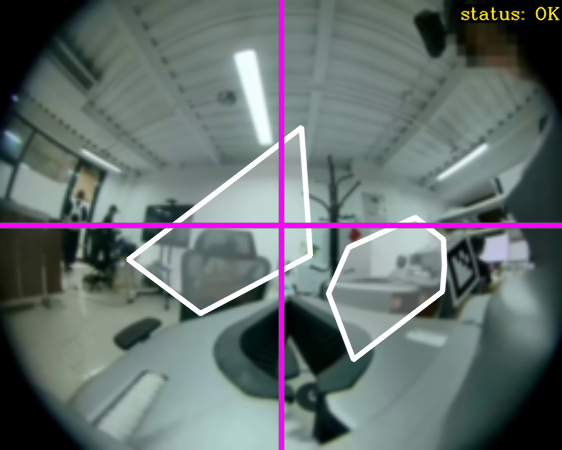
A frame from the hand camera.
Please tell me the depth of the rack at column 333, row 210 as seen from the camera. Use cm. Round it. Around 76 centimeters.
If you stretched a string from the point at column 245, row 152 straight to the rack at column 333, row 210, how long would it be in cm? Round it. Around 214 centimeters.
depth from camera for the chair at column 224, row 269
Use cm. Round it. Around 66 centimeters.
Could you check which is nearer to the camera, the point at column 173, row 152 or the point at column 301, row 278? The point at column 301, row 278.
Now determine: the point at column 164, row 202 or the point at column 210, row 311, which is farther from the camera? The point at column 164, row 202.
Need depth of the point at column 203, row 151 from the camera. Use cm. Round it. Around 208 centimeters.
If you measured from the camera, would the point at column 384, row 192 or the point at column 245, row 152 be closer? The point at column 384, row 192.
